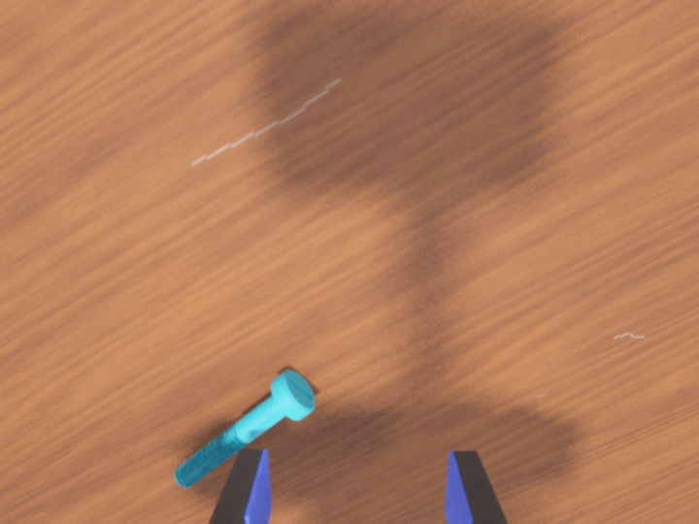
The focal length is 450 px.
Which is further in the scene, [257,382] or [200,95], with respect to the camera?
[257,382]

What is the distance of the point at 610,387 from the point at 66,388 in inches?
7.32

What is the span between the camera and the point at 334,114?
0.375 ft

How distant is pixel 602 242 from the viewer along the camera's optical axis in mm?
137

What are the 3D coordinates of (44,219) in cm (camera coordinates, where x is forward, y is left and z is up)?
(11.9, 8.1, 1.1)

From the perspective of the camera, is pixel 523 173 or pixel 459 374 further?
pixel 459 374

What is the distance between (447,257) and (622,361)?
3.15 inches

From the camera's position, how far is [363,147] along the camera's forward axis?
4.67 inches

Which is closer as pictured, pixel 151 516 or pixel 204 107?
pixel 204 107

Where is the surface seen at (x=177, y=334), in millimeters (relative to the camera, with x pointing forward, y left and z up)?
(137, 53, -22)

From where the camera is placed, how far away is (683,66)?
0.118 metres

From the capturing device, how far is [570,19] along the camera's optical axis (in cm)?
11.0

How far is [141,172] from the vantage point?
0.380ft

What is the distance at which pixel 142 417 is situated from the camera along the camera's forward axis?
0.487 ft

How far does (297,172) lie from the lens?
120 mm

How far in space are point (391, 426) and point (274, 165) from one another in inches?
3.98

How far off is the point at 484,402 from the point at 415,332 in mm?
42
